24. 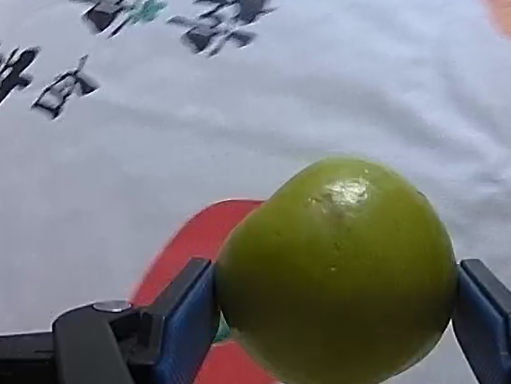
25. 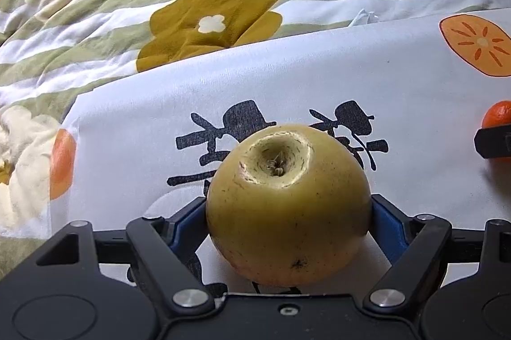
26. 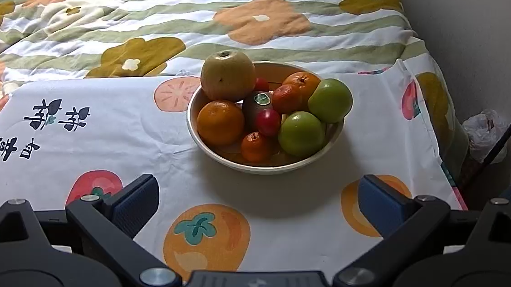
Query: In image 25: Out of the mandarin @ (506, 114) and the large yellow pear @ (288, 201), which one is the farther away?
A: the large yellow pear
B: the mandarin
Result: B: the mandarin
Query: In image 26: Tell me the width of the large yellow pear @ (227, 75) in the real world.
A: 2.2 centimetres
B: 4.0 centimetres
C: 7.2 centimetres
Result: C: 7.2 centimetres
